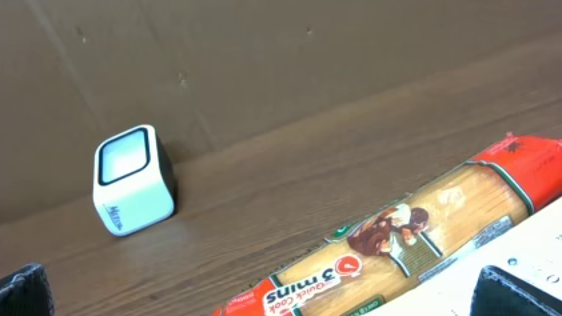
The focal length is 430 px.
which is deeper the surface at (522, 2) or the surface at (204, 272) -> The surface at (522, 2)
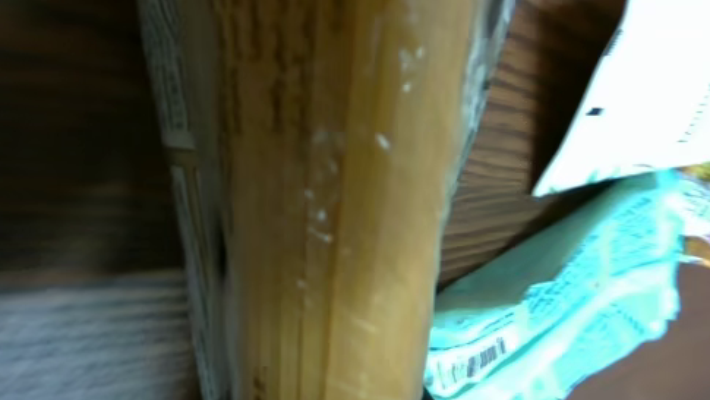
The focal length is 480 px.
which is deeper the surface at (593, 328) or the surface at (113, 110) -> The surface at (593, 328)
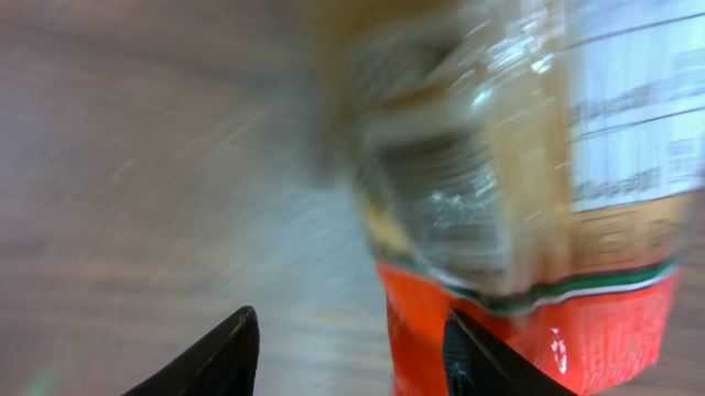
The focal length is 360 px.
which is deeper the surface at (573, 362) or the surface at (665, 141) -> The surface at (573, 362)
